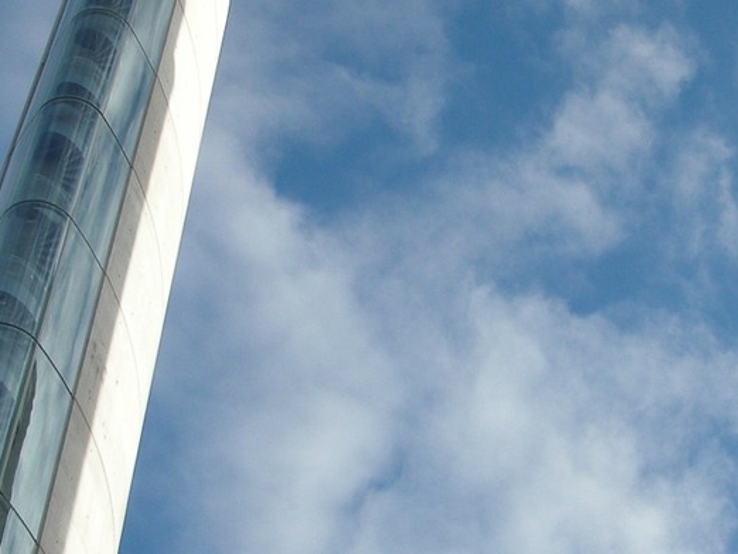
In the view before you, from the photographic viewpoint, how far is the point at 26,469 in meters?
17.1

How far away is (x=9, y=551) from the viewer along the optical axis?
16418mm

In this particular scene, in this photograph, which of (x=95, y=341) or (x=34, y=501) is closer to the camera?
(x=34, y=501)

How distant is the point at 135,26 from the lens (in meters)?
22.3

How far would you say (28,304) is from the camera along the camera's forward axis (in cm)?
1808

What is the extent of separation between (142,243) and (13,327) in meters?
5.24

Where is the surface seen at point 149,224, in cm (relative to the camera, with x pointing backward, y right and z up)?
(-2329, -296, 73)

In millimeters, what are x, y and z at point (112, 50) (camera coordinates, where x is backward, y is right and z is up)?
(-21521, -3210, 2860)

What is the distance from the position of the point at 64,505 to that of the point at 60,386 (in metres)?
1.55

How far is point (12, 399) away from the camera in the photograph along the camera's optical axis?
1710 cm

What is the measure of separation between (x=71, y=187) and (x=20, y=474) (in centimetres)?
396

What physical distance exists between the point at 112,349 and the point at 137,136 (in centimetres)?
278

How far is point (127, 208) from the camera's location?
22047 mm

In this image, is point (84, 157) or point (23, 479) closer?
point (23, 479)

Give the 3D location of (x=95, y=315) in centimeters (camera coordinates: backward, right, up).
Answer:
(-2033, -320, -44)

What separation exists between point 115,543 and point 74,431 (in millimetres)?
2485

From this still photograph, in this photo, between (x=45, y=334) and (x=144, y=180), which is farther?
(x=144, y=180)

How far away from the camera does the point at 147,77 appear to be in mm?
22619

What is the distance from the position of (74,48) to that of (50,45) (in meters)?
1.39

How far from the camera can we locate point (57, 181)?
64.0 feet

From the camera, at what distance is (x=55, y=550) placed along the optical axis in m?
18.8
